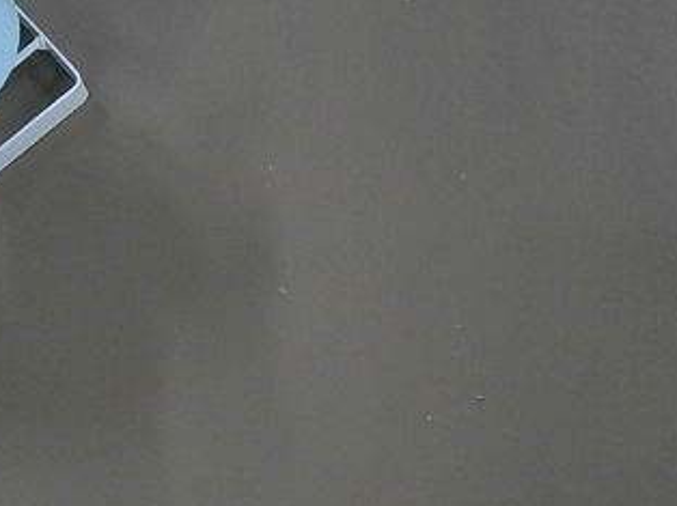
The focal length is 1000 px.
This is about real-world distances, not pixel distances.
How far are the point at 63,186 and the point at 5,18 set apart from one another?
0.095 m

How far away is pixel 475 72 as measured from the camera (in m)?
0.434

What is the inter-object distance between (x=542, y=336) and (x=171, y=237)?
155 millimetres

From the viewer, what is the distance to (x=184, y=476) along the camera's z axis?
384 millimetres

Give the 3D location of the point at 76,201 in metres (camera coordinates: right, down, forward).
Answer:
(-0.107, -0.021, 0.413)

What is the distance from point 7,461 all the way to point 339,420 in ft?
0.430

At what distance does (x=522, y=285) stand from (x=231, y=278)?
4.65 inches

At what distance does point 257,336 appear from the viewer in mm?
400

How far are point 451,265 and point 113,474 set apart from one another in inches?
6.26

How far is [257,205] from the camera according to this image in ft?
1.360

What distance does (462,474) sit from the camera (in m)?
0.389

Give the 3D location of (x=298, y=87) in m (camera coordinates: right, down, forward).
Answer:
(-0.017, -0.069, 0.429)

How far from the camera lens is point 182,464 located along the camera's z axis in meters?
0.386

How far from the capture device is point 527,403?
39.7 cm

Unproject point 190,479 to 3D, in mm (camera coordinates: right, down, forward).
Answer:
(-58, 88, 384)

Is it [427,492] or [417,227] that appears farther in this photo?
[417,227]

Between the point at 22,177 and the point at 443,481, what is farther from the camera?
the point at 22,177

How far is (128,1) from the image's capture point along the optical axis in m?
0.437

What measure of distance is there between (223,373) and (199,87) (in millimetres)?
122

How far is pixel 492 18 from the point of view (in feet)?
1.446

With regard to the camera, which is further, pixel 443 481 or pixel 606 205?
pixel 606 205
